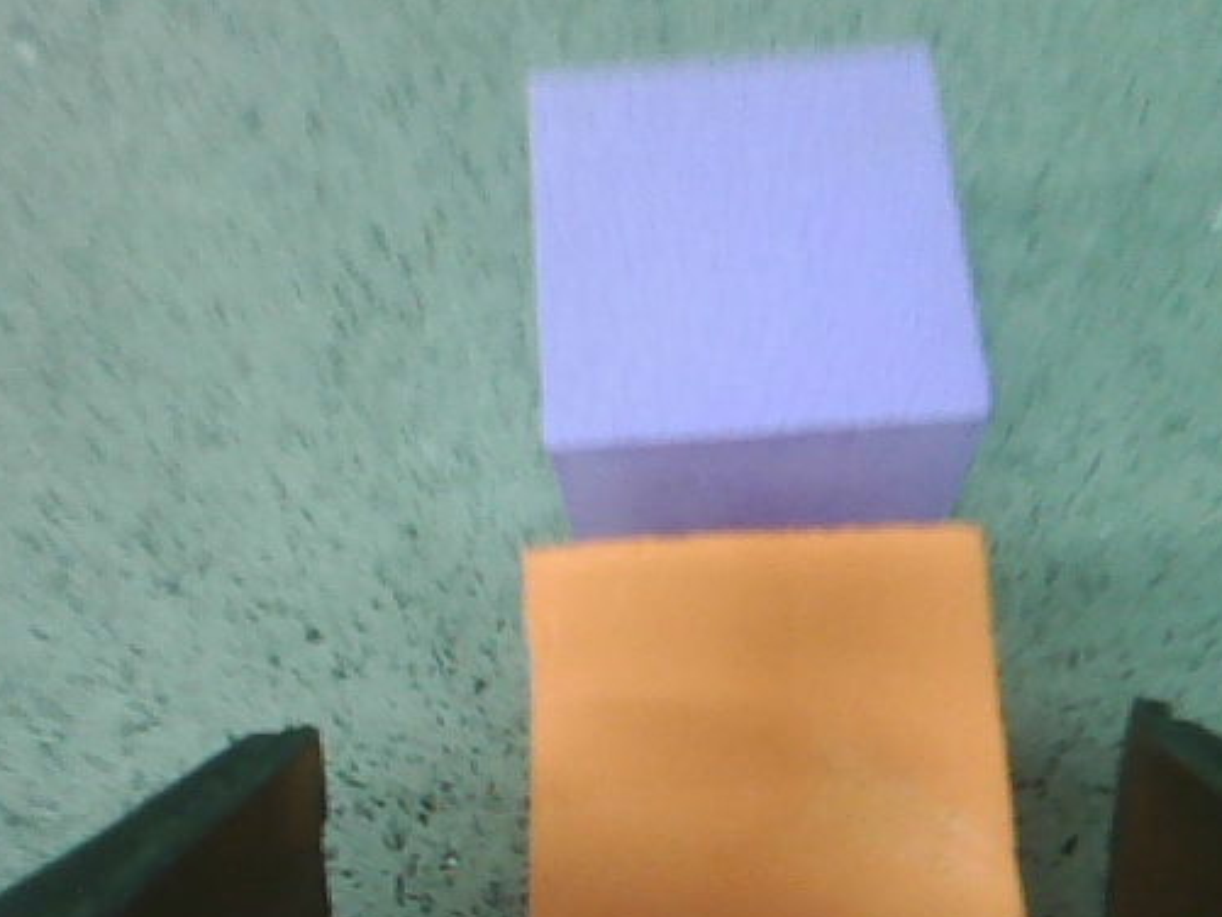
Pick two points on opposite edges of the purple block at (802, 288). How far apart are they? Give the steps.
Actual size ~ 6.0 cm
Edge pixels: (540, 302), (968, 280)
Size in the image = sqrt((968 - 540)**2 + (302 - 280)**2) = 429 px
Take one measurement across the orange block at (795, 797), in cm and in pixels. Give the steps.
Actual size ~ 5.7 cm
Edge pixels: (532, 809), (1007, 789)
Size in the image = sqrt((1007 - 532)**2 + (809 - 789)**2) = 475 px
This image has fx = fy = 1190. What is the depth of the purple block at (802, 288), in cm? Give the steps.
Depth = focal length * actual size / size in the image = 1190 * 6.0 / 429 = 16.6 cm
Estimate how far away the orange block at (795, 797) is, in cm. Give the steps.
Depth = focal length * actual size / size in the image = 1190 * 5.7 / 475 = 14.3 cm
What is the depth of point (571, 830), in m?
0.143
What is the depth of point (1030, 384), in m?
0.228
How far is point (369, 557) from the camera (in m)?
0.218
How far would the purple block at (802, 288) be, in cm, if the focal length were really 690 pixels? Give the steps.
Depth = focal length * actual size / size in the image = 690 * 6.0 / 429 = 9.7 cm
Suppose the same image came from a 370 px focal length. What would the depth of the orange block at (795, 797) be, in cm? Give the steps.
Depth = focal length * actual size / size in the image = 370 * 5.7 / 475 = 4.4 cm
